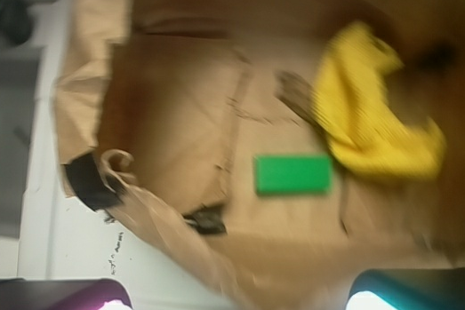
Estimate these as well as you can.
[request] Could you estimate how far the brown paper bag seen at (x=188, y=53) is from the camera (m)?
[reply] Roughly 0.25 m
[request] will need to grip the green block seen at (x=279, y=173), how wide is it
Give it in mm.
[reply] Roughly 30 mm
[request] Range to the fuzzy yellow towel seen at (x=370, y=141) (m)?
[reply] Roughly 0.21 m
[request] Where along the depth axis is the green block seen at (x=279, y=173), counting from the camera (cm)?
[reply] Roughly 24 cm
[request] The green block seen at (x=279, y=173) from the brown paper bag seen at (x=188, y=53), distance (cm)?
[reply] Roughly 13 cm
